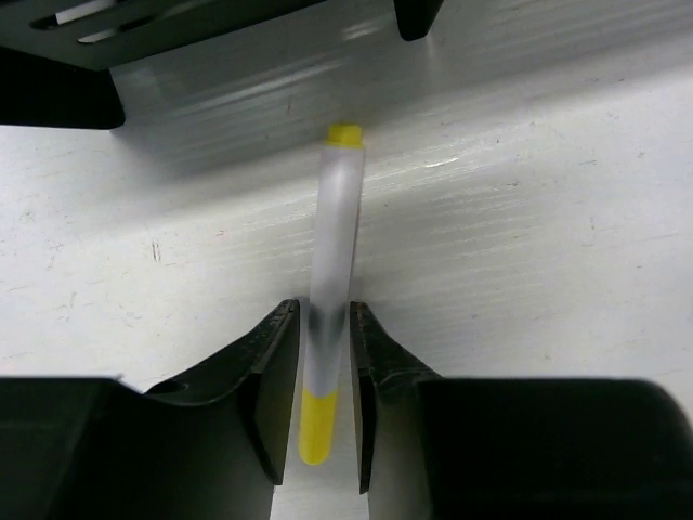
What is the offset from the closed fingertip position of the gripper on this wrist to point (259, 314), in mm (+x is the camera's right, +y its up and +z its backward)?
(-24, -2, -6)

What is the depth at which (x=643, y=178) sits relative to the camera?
0.13 meters

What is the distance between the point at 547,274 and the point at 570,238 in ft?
0.04

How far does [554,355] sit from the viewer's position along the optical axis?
15.1 centimetres

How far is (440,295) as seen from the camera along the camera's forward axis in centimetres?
14.8

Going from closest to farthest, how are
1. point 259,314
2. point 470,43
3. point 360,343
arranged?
point 360,343 < point 470,43 < point 259,314

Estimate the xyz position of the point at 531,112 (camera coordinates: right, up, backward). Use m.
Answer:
(0.059, 0.047, -0.130)

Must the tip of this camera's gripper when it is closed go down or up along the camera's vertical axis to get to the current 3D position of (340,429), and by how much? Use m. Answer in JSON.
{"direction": "down", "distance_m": 0.048}

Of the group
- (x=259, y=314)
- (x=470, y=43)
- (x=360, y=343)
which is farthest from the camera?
(x=259, y=314)

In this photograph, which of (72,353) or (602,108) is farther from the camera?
(72,353)

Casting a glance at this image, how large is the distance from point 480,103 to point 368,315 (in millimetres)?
74

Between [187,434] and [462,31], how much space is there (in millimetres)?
129

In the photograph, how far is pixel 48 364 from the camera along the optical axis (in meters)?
0.17

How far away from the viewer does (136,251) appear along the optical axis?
0.15 m

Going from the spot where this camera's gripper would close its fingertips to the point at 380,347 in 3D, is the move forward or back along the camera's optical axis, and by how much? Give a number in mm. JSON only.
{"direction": "back", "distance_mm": 50}

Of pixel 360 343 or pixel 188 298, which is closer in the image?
pixel 360 343

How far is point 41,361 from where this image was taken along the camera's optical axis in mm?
169

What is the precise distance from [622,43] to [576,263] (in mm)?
67

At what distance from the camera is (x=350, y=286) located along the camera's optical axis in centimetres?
15.0

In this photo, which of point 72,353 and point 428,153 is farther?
point 72,353

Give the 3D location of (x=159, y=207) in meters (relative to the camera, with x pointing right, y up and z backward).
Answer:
(-0.062, 0.020, -0.148)

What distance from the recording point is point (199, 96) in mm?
137

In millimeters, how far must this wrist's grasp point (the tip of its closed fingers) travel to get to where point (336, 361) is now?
21

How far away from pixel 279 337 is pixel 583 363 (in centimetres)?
11.1

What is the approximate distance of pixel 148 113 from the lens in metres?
0.14

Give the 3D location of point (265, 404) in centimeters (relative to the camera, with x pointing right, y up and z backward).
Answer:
(-1.6, -3.1, -9.4)
